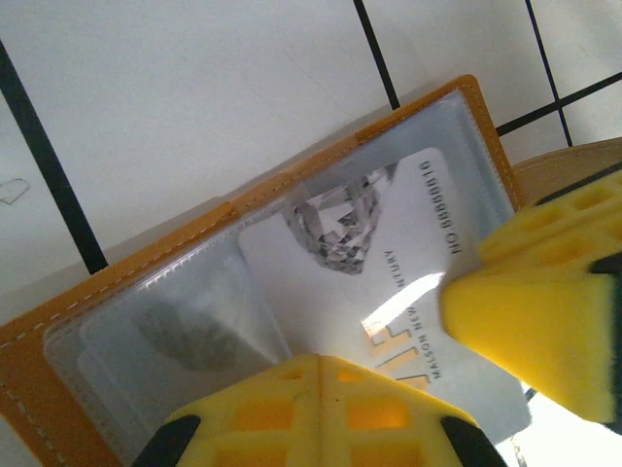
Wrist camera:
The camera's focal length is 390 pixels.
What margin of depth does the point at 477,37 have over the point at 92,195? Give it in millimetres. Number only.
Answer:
69
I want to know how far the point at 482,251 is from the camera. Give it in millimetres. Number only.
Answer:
105
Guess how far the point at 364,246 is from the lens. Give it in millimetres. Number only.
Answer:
98
